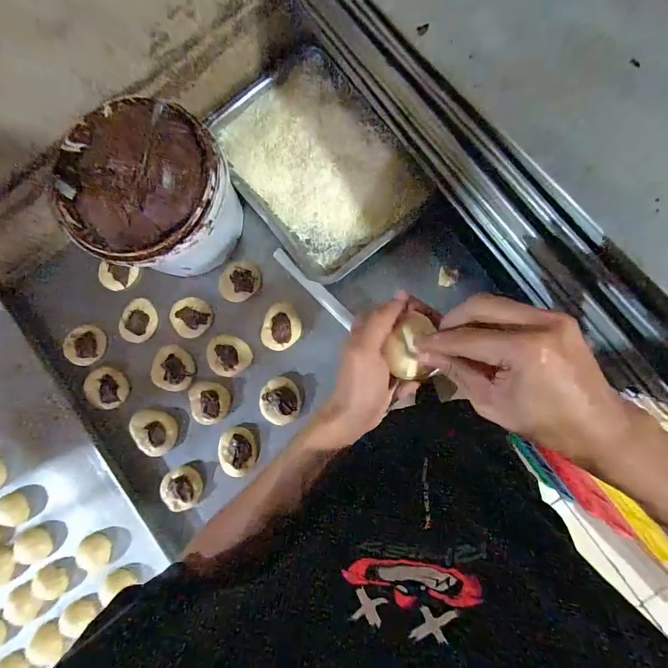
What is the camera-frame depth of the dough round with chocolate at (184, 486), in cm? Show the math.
Edges: (181, 466), (181, 512)
Physical size across the view ≈ 7.4 cm
Apparent size = 512 - 466 = 46 px
Focal length ≈ 390 px
Distance = focal length · physical size / apparent size = 390 · 7.4 / 46 = 62.7 cm
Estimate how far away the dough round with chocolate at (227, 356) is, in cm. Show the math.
Edges: (206, 356), (253, 356)
Physical size across the view ≈ 7.7 cm
Apparent size = 253 - 206 = 47 px
Distance = focal length · physical size / apparent size = 390 · 7.7 / 47 = 63.9 cm
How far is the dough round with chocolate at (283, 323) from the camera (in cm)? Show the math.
Edges: (281, 302), (281, 351)
Physical size across the view ≈ 7.8 cm
Apparent size = 351 - 302 = 49 px
Distance = focal length · physical size / apparent size = 390 · 7.8 / 49 = 62.1 cm
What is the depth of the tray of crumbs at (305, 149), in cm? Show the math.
Edges: (255, 80), (384, 247)
Physical size across the view ≈ 33.9 cm
Apparent size = √((384 - 255)² + (247 - 80)²) = 211 px
Distance = focal length · physical size / apparent size = 390 · 33.9 / 211 = 62.7 cm
